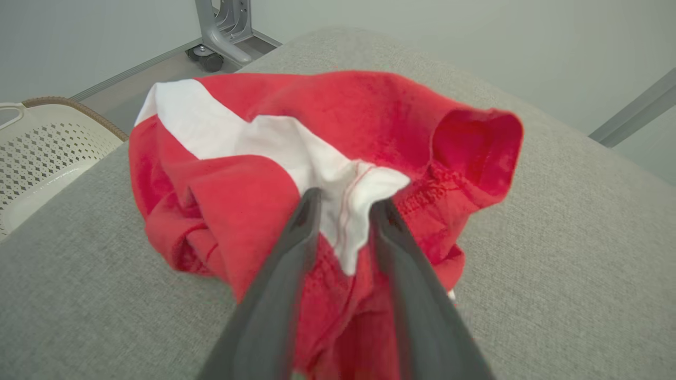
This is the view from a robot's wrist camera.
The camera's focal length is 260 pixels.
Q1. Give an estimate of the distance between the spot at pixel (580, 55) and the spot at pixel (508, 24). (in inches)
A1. Approximately 5.7 in

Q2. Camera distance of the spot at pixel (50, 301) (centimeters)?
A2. Approximately 11.5 cm

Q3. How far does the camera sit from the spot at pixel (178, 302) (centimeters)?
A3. Approximately 12.3 cm

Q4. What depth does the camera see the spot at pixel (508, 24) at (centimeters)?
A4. Approximately 49.4 cm

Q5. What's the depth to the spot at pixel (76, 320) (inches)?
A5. Approximately 4.4 in

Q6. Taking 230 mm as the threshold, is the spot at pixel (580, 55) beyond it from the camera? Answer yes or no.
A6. Yes

